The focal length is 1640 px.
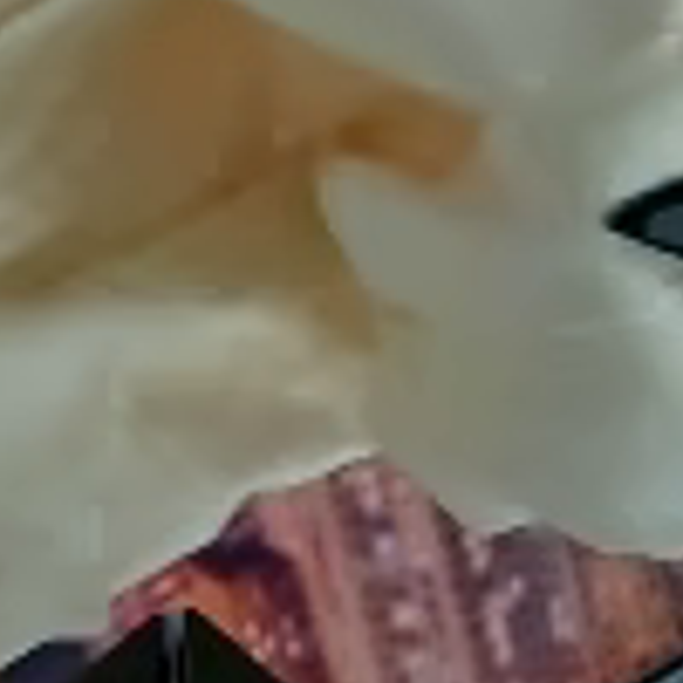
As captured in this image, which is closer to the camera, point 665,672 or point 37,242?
point 37,242

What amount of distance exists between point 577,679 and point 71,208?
0.969 feet

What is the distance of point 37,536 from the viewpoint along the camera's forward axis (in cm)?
45.3

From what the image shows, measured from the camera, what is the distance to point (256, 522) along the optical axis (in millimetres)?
521

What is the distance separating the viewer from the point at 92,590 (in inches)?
18.52

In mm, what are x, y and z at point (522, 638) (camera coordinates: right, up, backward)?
(67, -110, -613)

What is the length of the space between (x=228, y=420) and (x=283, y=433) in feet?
0.075

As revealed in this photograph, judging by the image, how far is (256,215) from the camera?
481 millimetres

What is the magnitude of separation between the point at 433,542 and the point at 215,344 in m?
0.140

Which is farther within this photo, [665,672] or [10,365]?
[665,672]

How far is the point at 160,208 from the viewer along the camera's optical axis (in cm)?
47.0

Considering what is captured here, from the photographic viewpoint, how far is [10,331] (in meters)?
0.442

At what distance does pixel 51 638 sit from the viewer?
0.460 m

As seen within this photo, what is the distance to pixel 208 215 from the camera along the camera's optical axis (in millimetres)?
478

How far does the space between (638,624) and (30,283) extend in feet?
1.052

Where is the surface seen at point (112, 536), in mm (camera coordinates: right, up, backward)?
(-66, -57, -473)

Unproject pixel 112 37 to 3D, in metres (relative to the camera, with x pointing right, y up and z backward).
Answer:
(-0.062, 0.083, -0.448)

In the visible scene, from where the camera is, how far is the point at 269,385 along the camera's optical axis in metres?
0.495

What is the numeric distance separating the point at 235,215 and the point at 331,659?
0.159 meters

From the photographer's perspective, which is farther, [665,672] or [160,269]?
[665,672]

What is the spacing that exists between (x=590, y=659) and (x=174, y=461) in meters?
0.231
